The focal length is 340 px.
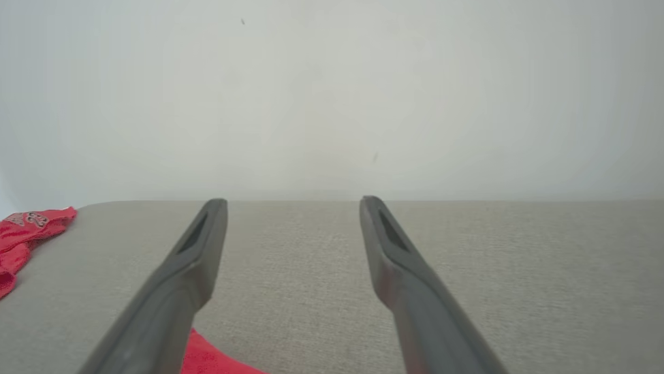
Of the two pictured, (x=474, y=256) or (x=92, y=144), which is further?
(x=92, y=144)

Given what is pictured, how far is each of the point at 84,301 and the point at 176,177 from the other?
42.5 centimetres

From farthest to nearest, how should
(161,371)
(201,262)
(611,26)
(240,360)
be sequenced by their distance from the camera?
(611,26) → (240,360) → (201,262) → (161,371)

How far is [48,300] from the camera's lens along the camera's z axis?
0.34 meters

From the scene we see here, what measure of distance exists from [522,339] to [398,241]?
19.8 cm

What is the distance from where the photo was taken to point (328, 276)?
12.22 inches

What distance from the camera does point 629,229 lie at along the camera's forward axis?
323 millimetres

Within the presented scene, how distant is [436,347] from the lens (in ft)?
0.21

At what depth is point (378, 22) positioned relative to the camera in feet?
1.60

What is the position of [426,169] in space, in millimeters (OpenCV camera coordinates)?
(157, -28, 566)

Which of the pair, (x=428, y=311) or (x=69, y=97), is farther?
(x=69, y=97)

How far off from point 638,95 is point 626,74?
0.03 meters

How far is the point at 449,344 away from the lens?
63mm

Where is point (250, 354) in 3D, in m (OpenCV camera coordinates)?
(-0.061, 0.128, 0.244)

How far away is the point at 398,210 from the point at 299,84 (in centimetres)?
27.9

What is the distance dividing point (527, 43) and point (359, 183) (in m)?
0.31

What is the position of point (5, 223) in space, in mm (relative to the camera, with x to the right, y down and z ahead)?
(-509, 57, 465)

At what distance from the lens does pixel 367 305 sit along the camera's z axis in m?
0.27

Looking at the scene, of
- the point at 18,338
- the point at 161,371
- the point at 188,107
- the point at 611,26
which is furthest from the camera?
the point at 188,107

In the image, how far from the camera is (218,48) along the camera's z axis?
0.56m

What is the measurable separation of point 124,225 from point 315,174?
0.33 meters

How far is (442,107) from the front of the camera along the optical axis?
1.695 ft

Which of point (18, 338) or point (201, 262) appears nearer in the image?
point (201, 262)
